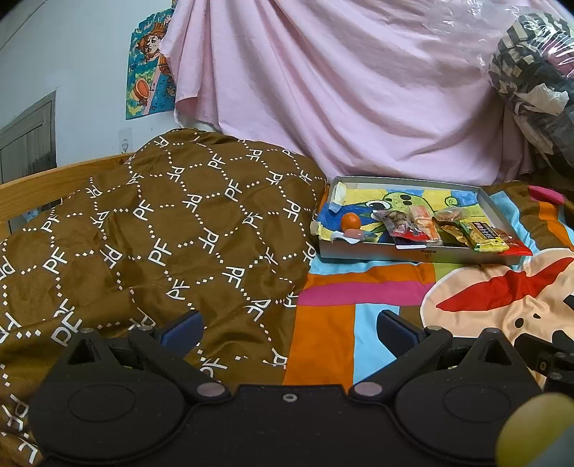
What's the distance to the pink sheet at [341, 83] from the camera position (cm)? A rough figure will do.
55cm
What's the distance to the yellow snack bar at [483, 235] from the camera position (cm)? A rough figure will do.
33cm
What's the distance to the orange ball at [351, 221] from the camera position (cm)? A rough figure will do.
44cm
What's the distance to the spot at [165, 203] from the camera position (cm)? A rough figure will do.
37cm
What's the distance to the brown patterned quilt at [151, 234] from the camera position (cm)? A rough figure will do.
33cm
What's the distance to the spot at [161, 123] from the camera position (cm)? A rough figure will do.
69cm
